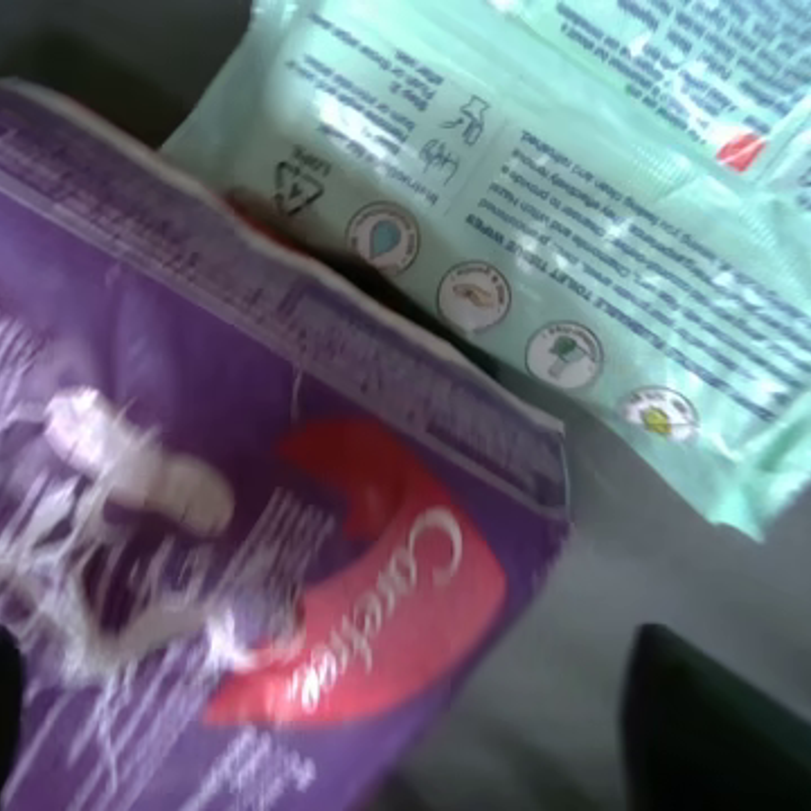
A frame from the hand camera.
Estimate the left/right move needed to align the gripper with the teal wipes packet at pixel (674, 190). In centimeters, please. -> 6.0 cm right
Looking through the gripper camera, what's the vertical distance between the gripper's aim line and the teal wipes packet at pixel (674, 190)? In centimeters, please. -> 5.2 cm up
